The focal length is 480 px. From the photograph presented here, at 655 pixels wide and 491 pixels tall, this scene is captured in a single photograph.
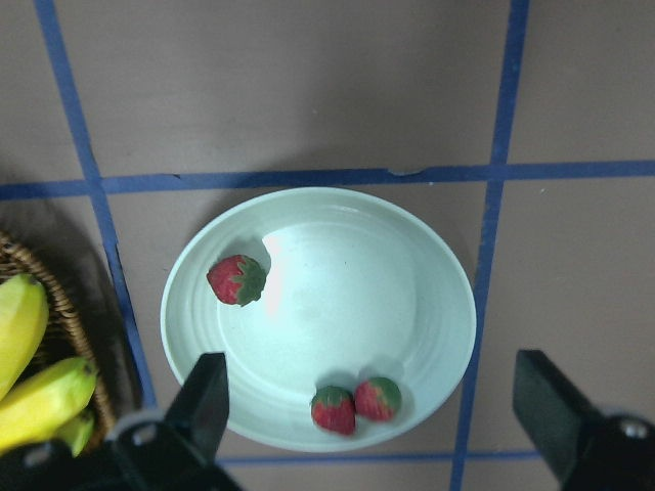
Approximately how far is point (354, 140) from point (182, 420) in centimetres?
19.7

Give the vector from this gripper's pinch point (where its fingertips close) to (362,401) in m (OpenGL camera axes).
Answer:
(0.008, -0.070, -0.172)

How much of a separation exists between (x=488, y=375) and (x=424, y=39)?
0.236 metres

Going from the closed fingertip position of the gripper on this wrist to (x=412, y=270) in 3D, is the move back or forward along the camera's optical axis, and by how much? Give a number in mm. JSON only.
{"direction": "forward", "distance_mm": 141}

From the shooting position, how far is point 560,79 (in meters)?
0.259

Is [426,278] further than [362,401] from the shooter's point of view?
No

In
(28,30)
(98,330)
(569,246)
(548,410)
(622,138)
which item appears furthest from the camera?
(98,330)

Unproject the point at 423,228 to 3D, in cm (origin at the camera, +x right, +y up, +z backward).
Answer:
(4.9, 0.9, -26.9)

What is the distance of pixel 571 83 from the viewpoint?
259mm

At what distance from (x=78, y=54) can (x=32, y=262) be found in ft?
0.384

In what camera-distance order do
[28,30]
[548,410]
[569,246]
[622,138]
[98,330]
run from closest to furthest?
[548,410], [28,30], [622,138], [569,246], [98,330]

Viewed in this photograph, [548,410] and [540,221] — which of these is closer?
[548,410]

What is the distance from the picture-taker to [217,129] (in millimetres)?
270

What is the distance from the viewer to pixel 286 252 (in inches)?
11.67

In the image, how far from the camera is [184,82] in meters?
0.260

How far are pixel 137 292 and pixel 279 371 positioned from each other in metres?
0.111

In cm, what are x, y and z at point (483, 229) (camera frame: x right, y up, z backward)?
(9.2, 0.9, -29.8)

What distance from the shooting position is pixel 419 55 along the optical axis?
0.832 feet

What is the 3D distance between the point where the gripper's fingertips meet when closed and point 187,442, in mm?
69

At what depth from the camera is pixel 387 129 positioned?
27.0cm

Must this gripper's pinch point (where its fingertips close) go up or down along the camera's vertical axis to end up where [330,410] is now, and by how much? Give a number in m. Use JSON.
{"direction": "down", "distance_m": 0.075}

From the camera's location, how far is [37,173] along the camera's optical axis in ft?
0.923

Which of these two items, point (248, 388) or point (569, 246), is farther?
point (248, 388)

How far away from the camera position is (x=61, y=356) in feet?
0.990

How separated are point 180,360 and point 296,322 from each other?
7.9 cm

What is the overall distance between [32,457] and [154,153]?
0.213 m

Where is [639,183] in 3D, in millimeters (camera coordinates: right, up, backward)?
(181, 36, -285)
